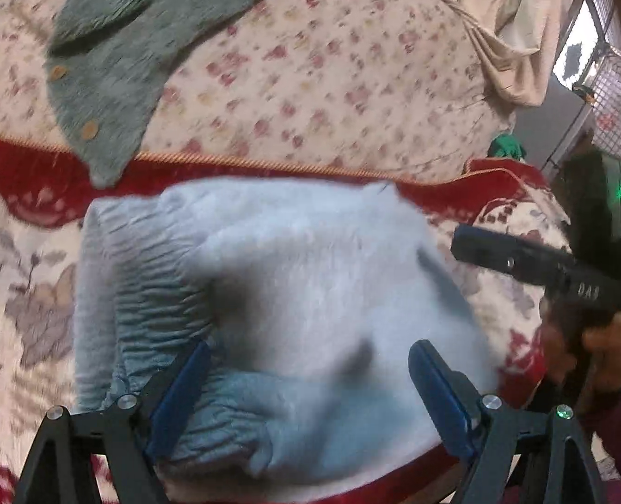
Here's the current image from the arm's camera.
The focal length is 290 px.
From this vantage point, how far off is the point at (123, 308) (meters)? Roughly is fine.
Around 0.10 m
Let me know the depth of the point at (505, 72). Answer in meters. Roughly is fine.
Around 0.59 m
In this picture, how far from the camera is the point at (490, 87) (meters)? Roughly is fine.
Around 0.65 m
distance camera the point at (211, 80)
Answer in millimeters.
Around 369 mm
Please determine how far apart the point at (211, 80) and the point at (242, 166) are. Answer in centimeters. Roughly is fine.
Around 16 cm
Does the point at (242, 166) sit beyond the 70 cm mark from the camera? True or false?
False
